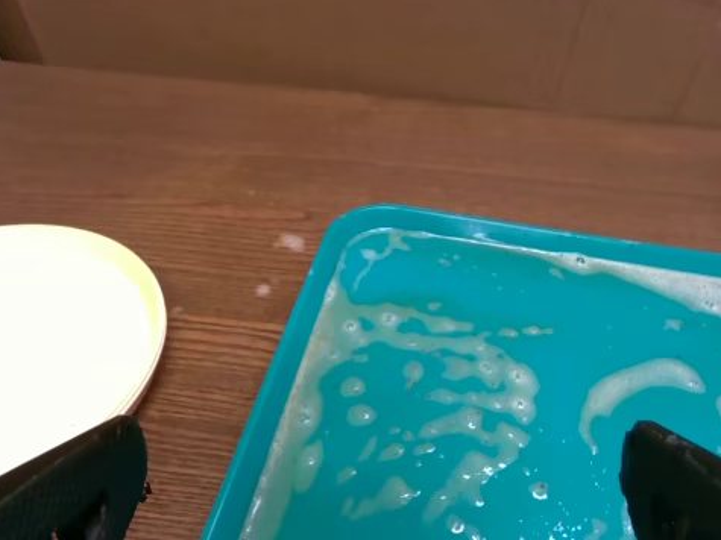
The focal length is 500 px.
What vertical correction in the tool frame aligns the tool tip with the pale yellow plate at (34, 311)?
Move the gripper 7.9 cm down.
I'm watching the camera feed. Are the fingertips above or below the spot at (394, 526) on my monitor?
The fingertips appear above the spot at (394, 526) in the image.
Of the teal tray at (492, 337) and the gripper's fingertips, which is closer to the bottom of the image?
The gripper's fingertips are nearer the bottom of the image than the teal tray at (492, 337).
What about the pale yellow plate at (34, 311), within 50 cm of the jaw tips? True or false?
true
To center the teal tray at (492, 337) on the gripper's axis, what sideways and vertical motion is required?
Shift 6.7 cm right and 9.9 cm down.
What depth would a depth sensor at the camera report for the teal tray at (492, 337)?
That's 30.3 cm.
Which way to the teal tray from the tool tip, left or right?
Right, judging by the image.
